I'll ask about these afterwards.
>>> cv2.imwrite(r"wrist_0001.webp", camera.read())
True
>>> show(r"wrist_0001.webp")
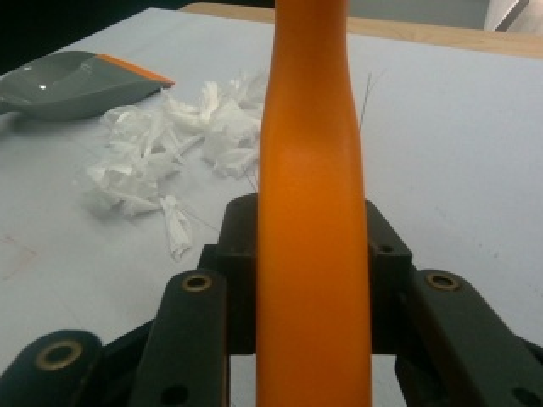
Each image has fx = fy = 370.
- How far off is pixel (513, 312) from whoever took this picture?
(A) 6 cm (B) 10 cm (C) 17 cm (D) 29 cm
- C
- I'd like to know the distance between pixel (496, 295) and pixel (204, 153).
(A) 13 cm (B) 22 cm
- B
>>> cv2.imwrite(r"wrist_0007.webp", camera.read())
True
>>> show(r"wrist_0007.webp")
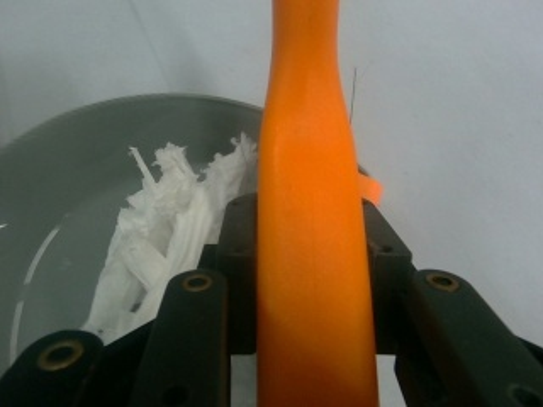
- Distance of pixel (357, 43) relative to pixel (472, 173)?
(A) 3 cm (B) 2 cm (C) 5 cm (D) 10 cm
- D
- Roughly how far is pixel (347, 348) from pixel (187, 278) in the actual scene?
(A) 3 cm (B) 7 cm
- A
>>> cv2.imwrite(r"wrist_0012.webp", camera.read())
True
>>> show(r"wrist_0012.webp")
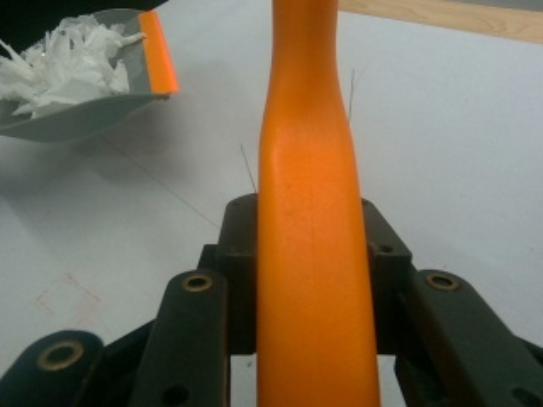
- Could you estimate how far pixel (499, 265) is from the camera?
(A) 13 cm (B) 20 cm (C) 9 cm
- B
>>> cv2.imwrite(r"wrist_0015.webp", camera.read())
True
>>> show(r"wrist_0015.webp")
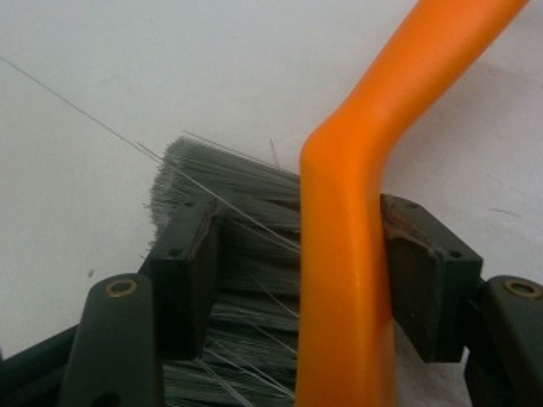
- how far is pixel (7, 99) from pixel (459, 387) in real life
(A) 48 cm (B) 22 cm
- B
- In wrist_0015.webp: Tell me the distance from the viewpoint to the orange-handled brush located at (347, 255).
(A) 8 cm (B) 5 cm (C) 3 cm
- A
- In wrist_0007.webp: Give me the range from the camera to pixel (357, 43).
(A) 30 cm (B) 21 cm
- B
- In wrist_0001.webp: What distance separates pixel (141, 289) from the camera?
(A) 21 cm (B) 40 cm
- A
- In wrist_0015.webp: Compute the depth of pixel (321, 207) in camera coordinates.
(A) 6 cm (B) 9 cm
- B
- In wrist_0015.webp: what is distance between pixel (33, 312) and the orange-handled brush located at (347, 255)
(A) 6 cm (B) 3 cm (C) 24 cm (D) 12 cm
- D
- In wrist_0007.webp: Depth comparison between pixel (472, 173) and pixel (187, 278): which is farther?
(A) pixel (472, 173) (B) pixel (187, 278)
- A
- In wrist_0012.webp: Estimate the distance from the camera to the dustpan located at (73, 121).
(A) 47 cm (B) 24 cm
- B
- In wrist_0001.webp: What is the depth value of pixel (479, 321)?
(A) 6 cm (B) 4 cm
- A
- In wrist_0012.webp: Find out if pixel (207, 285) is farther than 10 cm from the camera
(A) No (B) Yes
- A
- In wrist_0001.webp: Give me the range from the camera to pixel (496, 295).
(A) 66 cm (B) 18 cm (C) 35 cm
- B
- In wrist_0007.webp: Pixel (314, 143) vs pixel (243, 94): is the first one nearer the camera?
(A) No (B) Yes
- B
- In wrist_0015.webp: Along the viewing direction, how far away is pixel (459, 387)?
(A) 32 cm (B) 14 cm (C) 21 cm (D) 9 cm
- D
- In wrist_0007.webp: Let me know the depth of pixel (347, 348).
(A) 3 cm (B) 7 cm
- B
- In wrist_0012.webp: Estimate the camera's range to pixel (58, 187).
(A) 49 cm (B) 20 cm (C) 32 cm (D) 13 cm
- C
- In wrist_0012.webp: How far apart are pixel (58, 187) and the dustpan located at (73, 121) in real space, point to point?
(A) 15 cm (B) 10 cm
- B
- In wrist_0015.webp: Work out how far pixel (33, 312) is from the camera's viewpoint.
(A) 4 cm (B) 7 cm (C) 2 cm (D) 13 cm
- D
